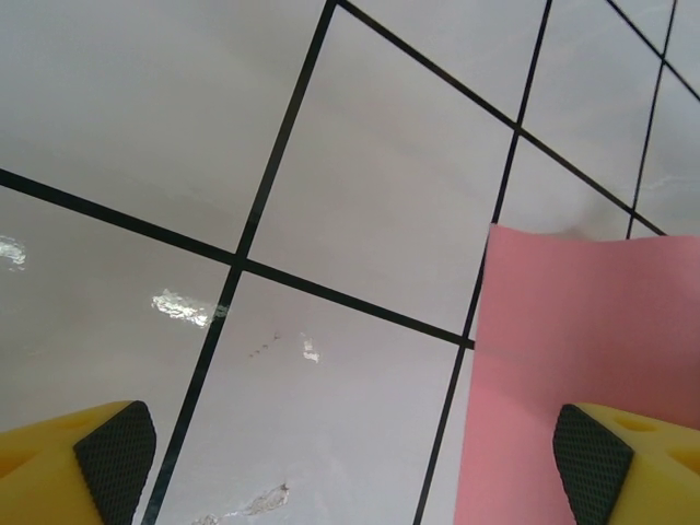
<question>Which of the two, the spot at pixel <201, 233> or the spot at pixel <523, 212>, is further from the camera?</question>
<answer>the spot at pixel <523, 212></answer>
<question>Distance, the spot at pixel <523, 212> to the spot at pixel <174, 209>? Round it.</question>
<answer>6 inches</answer>
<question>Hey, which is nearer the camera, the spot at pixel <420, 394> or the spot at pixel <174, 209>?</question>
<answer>the spot at pixel <174, 209></answer>
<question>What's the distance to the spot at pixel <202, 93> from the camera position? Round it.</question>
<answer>5 inches</answer>
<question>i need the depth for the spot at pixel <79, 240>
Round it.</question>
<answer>5 inches</answer>
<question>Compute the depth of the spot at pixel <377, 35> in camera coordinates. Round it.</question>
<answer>6 inches</answer>
